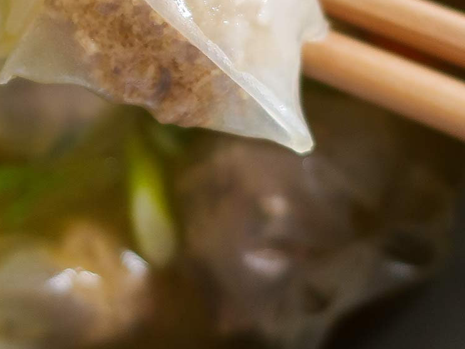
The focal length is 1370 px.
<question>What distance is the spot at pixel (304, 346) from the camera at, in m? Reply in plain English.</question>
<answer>Along the camera's viewing axis, the spot at pixel (304, 346) is 0.207 m out.</answer>
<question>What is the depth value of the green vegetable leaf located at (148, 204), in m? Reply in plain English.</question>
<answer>The camera is separated from the green vegetable leaf located at (148, 204) by 0.214 m.</answer>
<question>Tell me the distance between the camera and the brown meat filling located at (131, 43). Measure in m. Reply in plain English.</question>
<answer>From where the picture was taken, the brown meat filling located at (131, 43) is about 0.168 m away.</answer>
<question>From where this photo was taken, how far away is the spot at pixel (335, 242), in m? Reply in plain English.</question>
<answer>From where the picture was taken, the spot at pixel (335, 242) is about 0.213 m away.</answer>
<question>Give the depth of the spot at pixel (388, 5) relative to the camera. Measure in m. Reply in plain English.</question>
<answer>The spot at pixel (388, 5) has a depth from the camera of 0.178 m.</answer>
